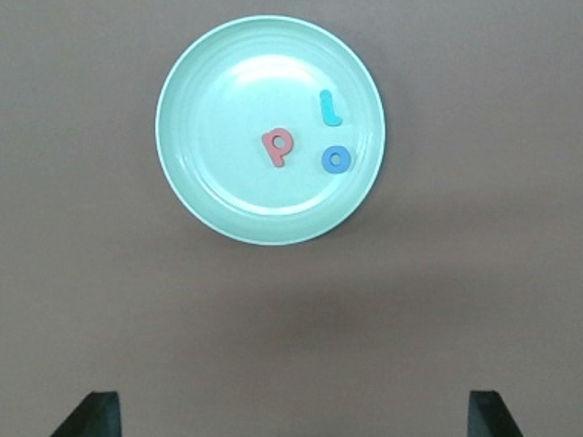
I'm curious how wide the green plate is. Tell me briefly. Best guess: 0.198 m.
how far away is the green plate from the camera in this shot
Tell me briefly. 0.528 m.
